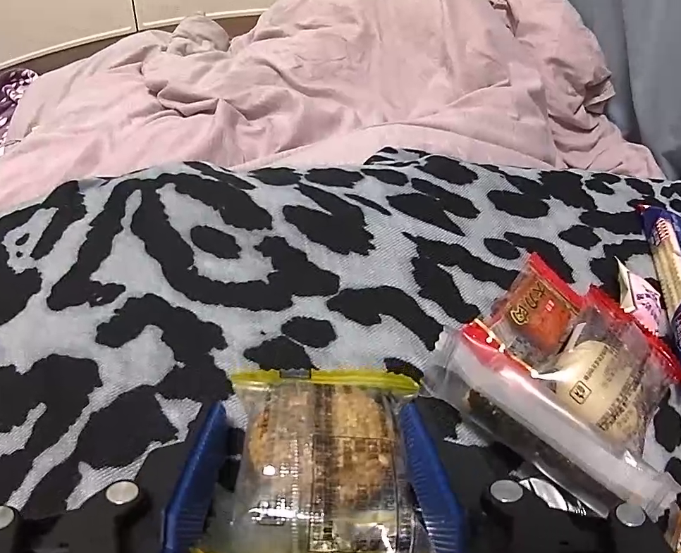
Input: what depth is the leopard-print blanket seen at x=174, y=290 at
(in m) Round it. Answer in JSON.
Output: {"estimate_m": 0.16}
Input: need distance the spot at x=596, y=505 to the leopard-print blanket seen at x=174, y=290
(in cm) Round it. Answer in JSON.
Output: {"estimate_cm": 16}
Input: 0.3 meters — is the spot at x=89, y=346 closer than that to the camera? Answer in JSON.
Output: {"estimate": true}
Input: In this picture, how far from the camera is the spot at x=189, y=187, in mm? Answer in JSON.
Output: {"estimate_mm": 180}
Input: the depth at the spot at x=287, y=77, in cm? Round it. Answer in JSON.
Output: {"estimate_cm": 60}
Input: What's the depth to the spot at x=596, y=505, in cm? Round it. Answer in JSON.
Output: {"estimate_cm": 10}
